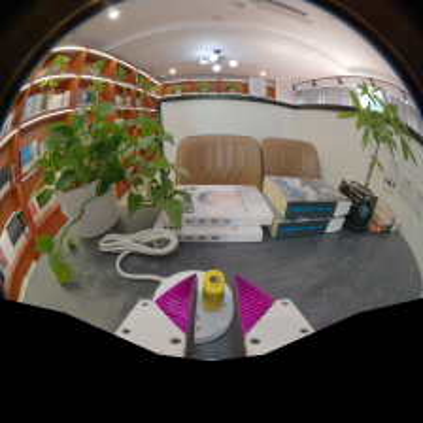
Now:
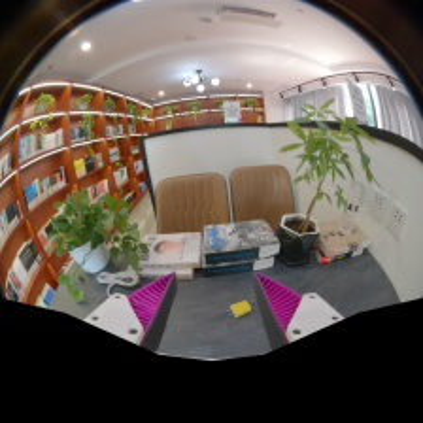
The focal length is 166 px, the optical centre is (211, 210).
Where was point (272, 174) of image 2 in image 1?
[302, 151]
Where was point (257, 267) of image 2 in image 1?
[330, 228]
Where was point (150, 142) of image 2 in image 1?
[167, 106]
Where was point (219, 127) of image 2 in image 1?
[244, 99]
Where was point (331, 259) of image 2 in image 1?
[379, 230]
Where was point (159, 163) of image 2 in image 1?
[174, 128]
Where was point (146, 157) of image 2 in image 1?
[161, 121]
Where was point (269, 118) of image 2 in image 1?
hidden
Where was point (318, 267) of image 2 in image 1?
[372, 235]
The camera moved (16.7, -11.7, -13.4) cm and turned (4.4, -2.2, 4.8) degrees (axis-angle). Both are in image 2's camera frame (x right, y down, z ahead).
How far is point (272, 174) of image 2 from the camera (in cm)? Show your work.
Match in image 1: (302, 151)
Lens distortion: too large to triangulate
Estimated depth ≈ 99.0 cm
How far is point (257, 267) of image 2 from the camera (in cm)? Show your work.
Match in image 1: (330, 228)
Lens distortion: too large to triangulate
Estimated depth ≈ 43.9 cm
